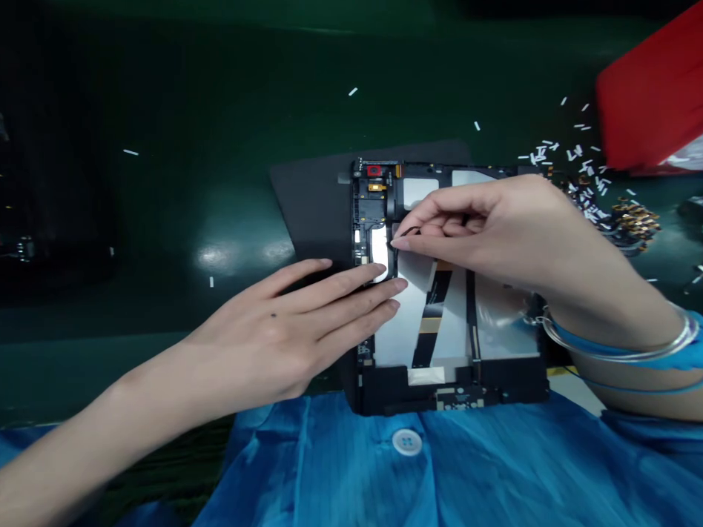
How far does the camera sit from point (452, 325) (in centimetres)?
18.7

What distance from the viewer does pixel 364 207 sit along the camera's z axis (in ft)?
0.543

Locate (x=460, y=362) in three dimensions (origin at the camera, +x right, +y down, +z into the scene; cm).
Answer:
(8.2, 9.9, 17.8)

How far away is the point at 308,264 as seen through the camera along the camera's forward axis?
13.0 centimetres

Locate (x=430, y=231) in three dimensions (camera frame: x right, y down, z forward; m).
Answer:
(0.053, -0.029, 0.157)

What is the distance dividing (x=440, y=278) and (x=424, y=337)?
0.058 metres

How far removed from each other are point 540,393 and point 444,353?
0.276 feet

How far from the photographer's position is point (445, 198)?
0.431ft

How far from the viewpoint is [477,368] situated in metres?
0.174

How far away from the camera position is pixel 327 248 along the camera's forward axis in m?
0.166

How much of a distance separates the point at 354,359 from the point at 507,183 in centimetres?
16.6

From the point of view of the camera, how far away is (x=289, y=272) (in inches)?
4.86

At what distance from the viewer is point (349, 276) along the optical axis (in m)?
0.126

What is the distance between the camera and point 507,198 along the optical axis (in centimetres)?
11.0

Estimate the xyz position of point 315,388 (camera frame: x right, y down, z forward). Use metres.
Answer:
(-0.030, 0.133, 0.184)

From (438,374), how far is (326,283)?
0.131 metres
